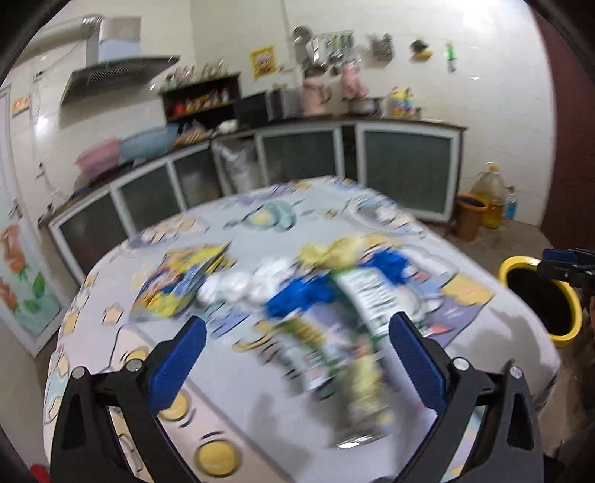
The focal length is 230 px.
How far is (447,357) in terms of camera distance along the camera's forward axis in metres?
0.068

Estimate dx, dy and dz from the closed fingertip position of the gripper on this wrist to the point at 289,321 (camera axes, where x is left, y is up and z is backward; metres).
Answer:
(0.007, -0.030, -0.080)

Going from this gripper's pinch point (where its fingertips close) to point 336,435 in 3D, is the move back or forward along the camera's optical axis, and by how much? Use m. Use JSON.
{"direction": "forward", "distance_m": 0.027}

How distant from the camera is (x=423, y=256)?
0.362 m

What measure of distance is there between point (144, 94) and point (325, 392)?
2435 millimetres

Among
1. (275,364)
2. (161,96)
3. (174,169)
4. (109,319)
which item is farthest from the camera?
(161,96)

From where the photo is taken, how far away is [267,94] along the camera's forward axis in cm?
137.1

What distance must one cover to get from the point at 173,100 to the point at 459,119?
256.4 centimetres

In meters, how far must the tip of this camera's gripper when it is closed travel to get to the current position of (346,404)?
0.135

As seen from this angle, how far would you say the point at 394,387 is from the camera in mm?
188

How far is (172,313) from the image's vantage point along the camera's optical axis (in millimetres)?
307

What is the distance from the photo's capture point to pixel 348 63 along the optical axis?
1.236 meters

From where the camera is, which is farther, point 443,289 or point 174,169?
point 174,169

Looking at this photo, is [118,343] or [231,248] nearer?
[118,343]

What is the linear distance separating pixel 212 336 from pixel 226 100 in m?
2.344

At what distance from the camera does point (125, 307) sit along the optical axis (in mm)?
328

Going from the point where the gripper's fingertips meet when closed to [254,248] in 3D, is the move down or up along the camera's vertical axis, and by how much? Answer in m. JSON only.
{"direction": "up", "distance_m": 0.045}

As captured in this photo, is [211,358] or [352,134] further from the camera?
[352,134]

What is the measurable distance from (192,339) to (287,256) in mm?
323

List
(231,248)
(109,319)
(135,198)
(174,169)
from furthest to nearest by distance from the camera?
1. (174,169)
2. (135,198)
3. (231,248)
4. (109,319)

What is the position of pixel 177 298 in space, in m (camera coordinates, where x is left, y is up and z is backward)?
(0.186, -0.071, -0.313)

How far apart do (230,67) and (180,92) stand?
565 mm

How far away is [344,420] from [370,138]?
1.350m

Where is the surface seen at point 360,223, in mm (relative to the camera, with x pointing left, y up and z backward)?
(-135, 63, -480)

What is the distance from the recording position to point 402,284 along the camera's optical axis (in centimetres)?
31.8

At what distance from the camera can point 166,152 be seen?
53.49 inches

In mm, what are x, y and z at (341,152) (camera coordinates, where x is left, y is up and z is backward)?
(-274, 627, -1304)
